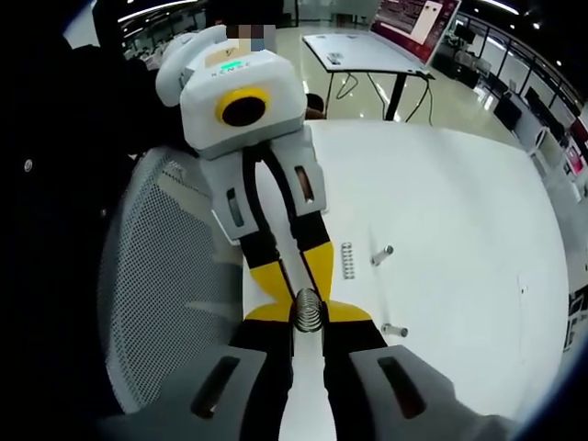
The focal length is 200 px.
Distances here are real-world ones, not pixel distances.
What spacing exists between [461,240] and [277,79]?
0.38 metres

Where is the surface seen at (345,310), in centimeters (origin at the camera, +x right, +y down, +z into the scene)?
(2.3, 4.8, 9.2)

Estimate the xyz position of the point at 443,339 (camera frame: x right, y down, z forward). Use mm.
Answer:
(219, 188, 197)

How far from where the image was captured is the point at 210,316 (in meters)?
0.23

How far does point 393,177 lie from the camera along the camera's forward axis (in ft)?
1.09

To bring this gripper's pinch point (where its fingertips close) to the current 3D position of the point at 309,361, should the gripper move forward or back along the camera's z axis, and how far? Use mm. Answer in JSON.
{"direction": "forward", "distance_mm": 82}

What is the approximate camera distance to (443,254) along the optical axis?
260 mm

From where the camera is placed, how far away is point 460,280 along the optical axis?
0.24m

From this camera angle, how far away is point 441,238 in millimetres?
274

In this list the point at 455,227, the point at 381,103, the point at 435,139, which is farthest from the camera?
the point at 381,103

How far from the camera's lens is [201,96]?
0.06 metres

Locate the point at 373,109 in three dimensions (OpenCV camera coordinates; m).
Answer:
(0.676, -1.029, 1.554)

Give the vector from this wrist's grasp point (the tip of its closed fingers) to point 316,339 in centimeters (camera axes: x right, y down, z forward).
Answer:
(1.5, 9.9, 9.7)

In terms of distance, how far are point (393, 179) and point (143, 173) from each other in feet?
1.28

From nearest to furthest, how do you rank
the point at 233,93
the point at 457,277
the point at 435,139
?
the point at 233,93 → the point at 457,277 → the point at 435,139

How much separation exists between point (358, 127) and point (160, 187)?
1.339 ft

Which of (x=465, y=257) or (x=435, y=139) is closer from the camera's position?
(x=465, y=257)

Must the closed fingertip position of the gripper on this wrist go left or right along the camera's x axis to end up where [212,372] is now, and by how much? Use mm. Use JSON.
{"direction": "left", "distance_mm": 33}

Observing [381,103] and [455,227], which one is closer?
[455,227]

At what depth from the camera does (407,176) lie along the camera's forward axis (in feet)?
1.09

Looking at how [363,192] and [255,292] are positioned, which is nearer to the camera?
[255,292]

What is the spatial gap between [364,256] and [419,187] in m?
0.18

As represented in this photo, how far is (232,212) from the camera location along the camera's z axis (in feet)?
0.41

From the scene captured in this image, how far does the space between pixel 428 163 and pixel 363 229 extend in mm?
233

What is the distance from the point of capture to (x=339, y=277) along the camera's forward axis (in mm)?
260

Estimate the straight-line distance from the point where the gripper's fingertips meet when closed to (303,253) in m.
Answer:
0.04

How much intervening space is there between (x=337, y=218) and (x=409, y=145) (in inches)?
10.28
